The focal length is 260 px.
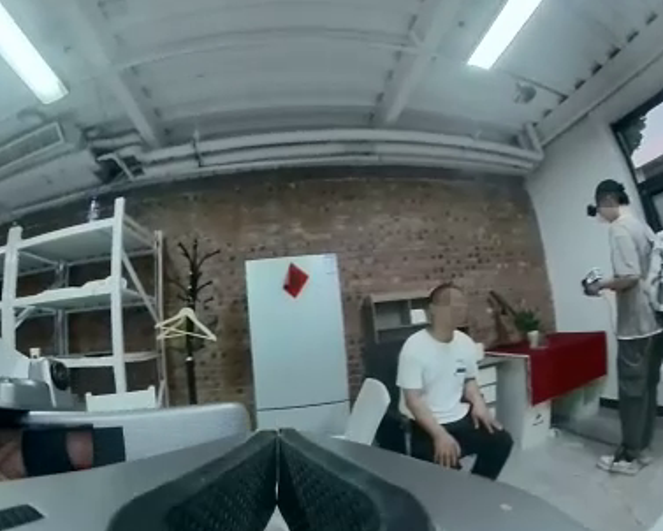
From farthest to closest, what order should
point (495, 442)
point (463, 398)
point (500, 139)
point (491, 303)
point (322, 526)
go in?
point (500, 139) > point (491, 303) > point (463, 398) > point (495, 442) > point (322, 526)

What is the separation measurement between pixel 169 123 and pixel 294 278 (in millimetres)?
1744

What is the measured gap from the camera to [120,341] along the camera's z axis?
1.15 meters

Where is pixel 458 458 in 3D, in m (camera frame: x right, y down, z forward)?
(0.582, 0.792, 0.949)

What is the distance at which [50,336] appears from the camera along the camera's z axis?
1.43m

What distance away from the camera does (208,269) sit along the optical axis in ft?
6.46

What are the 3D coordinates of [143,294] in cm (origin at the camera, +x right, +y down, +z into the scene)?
(-125.3, 16.9, 149.5)

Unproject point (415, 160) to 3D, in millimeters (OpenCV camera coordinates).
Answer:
(810, -988, 2506)

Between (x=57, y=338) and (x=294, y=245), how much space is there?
2.21 metres

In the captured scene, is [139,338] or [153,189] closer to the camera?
[139,338]

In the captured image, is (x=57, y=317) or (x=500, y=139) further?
(x=500, y=139)

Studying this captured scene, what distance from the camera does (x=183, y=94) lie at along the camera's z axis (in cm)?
166.2

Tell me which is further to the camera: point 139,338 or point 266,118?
point 266,118

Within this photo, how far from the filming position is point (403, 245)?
2.37 metres

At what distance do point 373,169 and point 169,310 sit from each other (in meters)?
2.18

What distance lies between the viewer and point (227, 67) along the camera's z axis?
1586 mm

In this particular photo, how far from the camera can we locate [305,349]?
139.6cm

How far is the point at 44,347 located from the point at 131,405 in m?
1.47

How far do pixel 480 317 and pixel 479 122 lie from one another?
192.8 cm

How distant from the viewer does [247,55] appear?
5.059 ft

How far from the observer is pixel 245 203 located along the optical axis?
85.64 inches

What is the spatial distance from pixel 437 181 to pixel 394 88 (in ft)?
3.35

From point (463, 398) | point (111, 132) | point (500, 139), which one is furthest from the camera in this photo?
point (500, 139)
